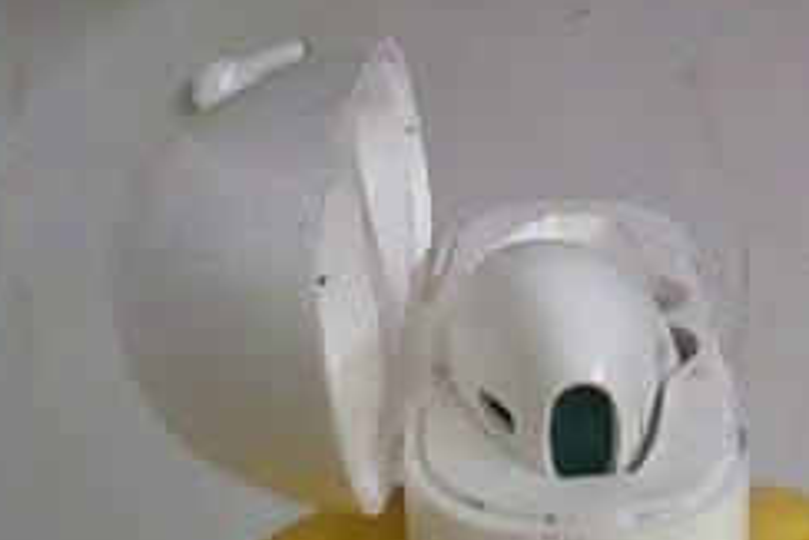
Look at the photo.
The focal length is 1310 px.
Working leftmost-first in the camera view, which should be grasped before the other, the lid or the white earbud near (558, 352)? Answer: the lid
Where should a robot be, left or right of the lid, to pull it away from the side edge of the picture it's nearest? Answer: right
